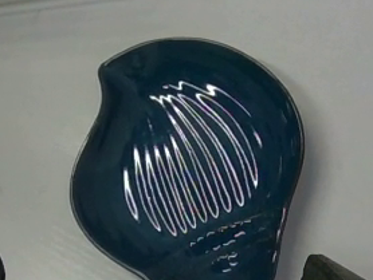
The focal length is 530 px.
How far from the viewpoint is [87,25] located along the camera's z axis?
440 millimetres

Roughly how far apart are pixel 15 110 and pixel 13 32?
73mm

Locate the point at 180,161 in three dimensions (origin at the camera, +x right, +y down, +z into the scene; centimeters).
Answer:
(-0.4, 1.5, 34.7)

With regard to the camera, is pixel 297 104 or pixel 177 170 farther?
pixel 297 104

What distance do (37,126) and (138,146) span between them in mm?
107

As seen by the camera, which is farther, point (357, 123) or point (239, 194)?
point (357, 123)

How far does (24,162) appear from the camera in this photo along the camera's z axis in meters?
0.411

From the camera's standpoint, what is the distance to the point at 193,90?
1.183 feet

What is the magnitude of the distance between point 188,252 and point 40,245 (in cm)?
12.3

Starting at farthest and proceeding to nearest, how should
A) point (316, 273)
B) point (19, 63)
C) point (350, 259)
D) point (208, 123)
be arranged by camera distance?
point (19, 63) > point (208, 123) > point (350, 259) > point (316, 273)

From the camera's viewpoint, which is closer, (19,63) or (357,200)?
(357,200)

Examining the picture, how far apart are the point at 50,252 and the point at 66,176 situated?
0.059 m

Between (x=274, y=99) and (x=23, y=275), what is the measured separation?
0.219 meters

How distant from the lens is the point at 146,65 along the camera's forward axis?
37.4 cm

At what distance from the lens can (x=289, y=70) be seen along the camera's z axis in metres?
0.382

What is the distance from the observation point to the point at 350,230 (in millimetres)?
333

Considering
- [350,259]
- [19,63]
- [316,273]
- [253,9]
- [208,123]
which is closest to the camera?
[316,273]

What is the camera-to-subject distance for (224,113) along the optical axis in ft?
1.147

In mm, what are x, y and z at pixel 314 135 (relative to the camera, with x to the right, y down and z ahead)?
(86, -2, 361)

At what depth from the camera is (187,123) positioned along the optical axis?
35.5 cm

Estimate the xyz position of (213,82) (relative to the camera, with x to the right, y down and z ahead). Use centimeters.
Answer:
(1.8, -3.8, 35.9)

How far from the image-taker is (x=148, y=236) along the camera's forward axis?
0.337 metres

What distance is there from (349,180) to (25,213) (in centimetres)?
23.6
